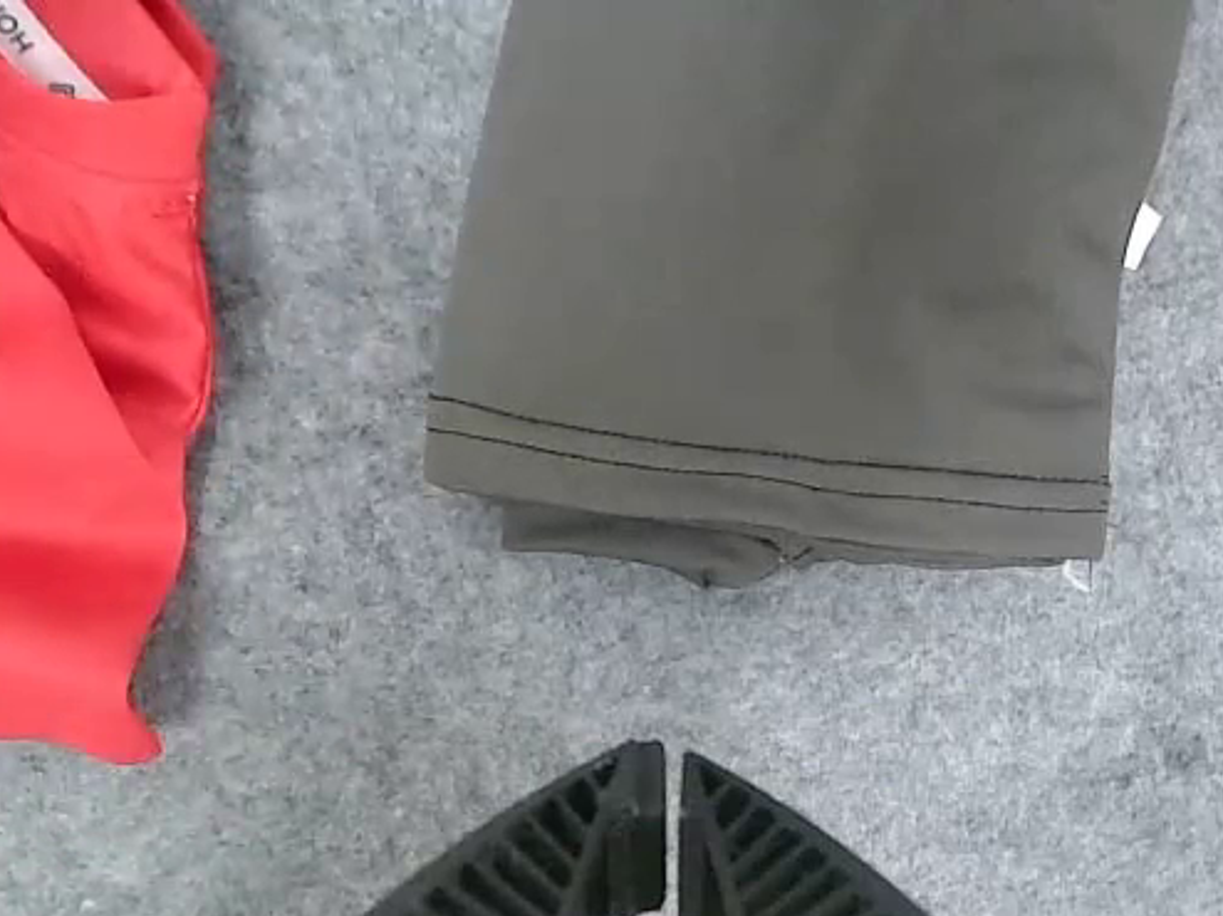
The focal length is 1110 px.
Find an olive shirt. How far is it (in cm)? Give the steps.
Pixel: (795, 246)
Edges: (451, 293), (1117, 293)
Apparent span = 1117 − 451 = 666 px
Real span ≈ 14.8 cm
Distance = focal length × real span / apparent span = 1110 × 14.8 / 666 = 24.7 cm
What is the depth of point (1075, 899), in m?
0.316
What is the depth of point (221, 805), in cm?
26.3
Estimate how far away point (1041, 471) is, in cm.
25.5
